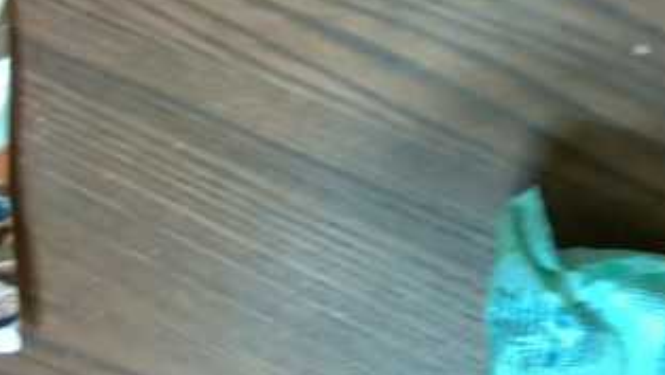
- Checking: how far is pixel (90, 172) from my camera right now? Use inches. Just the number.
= 8.3
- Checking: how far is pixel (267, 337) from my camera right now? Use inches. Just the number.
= 8.3
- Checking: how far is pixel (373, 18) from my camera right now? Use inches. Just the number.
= 6.4
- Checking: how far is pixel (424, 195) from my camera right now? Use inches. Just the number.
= 6.9
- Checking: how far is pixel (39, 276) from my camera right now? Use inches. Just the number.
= 9.3
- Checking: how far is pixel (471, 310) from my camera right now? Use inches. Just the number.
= 7.1
